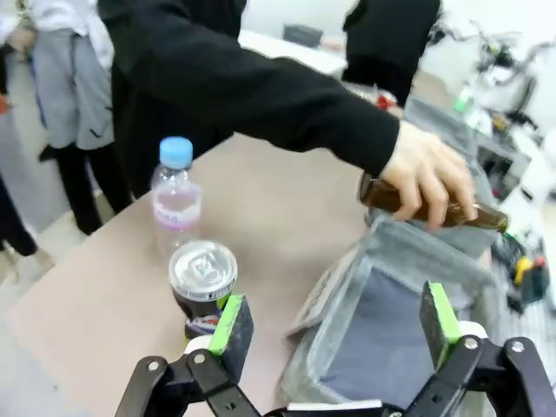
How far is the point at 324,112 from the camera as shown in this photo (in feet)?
0.928

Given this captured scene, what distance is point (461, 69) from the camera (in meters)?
2.385

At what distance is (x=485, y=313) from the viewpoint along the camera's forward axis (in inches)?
14.36

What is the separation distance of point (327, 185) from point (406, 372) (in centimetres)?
36.6

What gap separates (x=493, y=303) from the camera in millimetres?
359

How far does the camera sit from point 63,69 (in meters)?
0.759

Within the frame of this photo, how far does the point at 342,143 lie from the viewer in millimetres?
290

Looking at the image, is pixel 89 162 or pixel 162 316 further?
pixel 89 162

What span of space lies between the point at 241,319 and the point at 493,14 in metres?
3.392

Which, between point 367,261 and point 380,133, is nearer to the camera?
point 380,133

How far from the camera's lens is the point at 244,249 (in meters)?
0.434

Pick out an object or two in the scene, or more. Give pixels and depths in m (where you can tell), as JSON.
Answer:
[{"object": "small water bottle", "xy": [176, 196]}, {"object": "dark can", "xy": [201, 279], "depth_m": 0.236}]

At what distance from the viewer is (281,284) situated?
403 mm

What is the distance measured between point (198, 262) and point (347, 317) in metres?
0.216

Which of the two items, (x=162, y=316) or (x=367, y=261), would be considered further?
(x=367, y=261)

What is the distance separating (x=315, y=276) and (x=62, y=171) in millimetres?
1208

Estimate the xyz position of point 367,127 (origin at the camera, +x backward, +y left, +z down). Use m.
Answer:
(-0.278, -0.083, -0.080)

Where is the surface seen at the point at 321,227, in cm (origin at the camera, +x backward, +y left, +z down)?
(-49.9, -6.8, 2.2)
